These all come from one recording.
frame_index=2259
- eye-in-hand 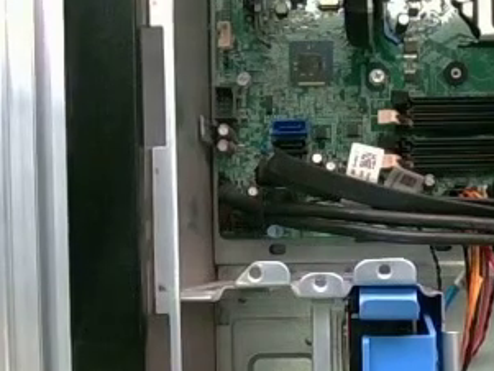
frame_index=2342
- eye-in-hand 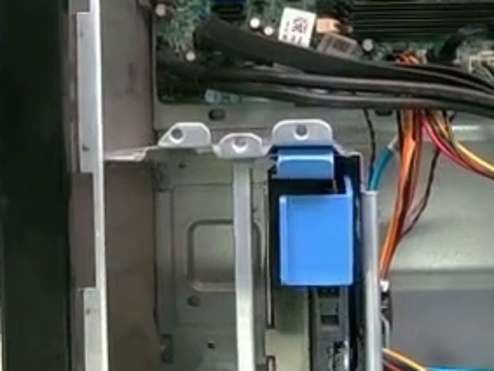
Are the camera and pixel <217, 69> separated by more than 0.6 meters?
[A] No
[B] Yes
A
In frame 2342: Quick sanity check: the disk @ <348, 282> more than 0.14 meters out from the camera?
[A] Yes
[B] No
A
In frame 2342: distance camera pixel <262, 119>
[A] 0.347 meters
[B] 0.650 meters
A
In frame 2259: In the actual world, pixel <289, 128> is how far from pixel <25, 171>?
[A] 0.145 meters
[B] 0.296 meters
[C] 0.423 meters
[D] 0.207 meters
A
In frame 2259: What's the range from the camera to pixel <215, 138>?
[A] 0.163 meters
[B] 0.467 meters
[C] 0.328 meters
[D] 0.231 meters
C
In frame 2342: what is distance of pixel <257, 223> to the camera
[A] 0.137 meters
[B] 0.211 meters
B
